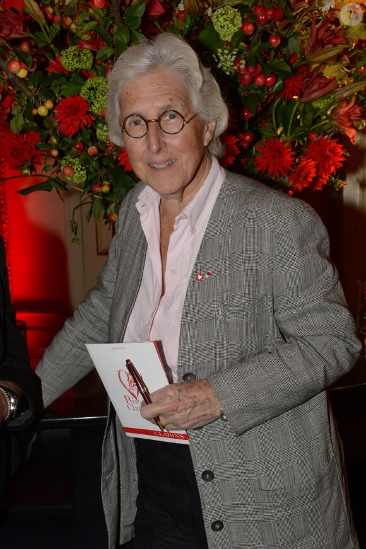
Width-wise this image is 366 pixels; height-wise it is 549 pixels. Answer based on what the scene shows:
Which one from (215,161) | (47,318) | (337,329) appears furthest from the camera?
(47,318)

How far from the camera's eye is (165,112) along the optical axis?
139 centimetres

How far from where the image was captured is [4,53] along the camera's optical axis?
165cm

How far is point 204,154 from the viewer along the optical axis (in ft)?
4.83

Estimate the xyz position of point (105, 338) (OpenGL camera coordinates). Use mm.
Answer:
(-203, -168, -1696)

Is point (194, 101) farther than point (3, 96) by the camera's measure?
No

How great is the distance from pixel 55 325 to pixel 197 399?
3.72 m

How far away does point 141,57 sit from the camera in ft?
4.59

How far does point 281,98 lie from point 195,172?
1.46 ft

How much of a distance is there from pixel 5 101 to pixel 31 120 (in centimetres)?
11

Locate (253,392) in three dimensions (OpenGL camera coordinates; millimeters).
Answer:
(138, -231, -1271)

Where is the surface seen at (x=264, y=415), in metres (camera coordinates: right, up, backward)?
(0.16, -0.28, -1.28)

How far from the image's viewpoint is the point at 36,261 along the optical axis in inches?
204

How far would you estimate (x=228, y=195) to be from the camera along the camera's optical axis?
1.42 m

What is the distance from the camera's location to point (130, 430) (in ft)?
4.83

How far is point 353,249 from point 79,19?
6.90ft

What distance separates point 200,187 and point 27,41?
648 mm

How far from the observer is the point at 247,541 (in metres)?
1.33

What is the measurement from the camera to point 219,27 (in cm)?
157

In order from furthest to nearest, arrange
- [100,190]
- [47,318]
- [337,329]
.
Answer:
[47,318] → [100,190] → [337,329]

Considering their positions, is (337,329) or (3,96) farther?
(3,96)

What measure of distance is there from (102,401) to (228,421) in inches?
24.3

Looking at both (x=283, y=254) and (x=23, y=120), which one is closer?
(x=283, y=254)
